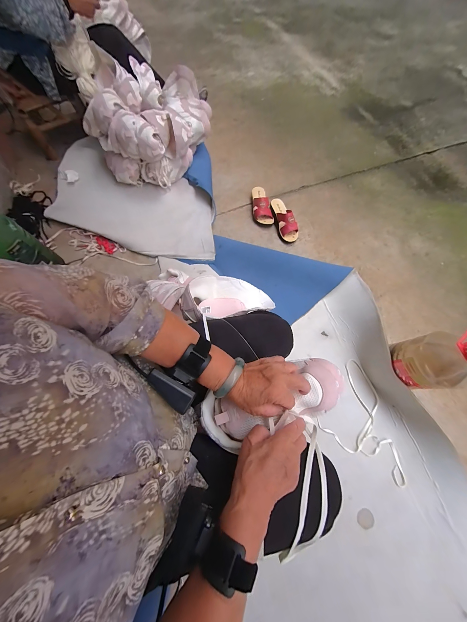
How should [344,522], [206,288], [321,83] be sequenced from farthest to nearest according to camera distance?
[321,83], [344,522], [206,288]

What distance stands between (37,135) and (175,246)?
93.3 centimetres

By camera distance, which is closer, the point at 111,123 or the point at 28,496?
the point at 28,496

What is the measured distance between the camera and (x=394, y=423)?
70.1 cm

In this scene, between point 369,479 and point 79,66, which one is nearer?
point 369,479

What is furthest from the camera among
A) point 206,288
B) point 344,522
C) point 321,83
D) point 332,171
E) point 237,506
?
point 321,83

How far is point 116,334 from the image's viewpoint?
251 mm

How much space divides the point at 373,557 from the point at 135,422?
0.845 meters

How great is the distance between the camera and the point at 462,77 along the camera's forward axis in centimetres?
148.1

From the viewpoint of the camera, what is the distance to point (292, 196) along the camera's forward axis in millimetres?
1080

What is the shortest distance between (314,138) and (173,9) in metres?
1.650

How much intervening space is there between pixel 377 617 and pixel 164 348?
3.019 feet

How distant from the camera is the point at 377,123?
127.6cm

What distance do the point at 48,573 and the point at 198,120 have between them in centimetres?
130.1

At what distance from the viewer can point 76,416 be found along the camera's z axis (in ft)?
0.568

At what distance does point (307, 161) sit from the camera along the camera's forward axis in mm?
1138

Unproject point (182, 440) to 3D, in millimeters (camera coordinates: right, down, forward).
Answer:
(-72, 182, 300)

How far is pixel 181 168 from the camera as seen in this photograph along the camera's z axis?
985mm

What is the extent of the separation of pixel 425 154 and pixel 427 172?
155 millimetres

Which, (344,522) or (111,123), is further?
(111,123)

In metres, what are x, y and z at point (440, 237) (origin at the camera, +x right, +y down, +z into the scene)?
(0.971, -0.344, 1.007)

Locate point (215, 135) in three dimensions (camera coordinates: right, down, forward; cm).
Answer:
(-10.0, -97.7, 118.9)

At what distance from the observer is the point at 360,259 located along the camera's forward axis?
0.939 m
